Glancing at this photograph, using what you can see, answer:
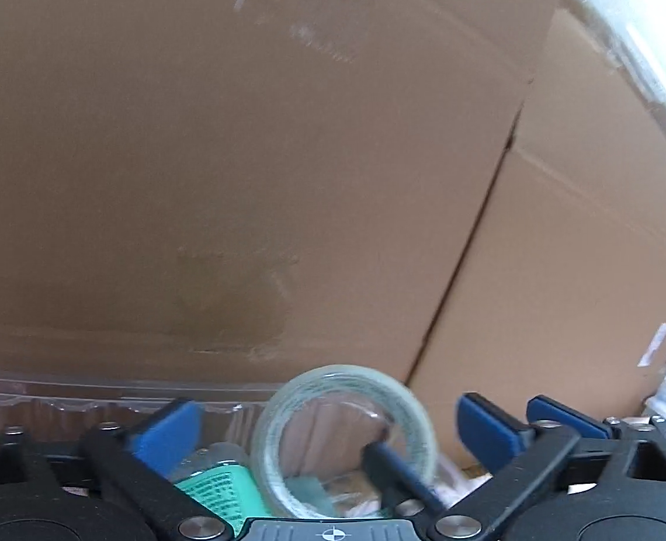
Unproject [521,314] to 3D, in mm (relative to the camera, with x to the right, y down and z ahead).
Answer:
(171, 38, 369)

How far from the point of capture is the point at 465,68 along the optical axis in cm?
23.5

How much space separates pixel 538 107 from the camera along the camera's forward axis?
27.7cm

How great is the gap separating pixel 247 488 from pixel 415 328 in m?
0.17

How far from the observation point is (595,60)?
11.28 inches

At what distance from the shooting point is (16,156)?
148mm

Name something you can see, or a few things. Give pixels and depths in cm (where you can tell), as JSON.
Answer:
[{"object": "green-labelled bottle", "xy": [219, 487], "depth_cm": 17.4}, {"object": "clear plastic tray", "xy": [38, 394]}]

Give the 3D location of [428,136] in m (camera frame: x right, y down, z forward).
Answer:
(0.056, -0.079, 0.245)

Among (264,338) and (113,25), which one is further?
(264,338)

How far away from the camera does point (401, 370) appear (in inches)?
12.82

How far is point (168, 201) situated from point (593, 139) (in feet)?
1.12

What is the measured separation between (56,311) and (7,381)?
47 mm

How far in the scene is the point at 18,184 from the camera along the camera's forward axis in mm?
154

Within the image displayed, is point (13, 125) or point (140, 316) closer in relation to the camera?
point (13, 125)

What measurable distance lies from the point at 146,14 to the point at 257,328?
17.7 centimetres

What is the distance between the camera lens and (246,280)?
0.23m

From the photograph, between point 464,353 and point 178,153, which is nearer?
point 178,153

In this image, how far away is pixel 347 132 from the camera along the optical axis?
0.22m
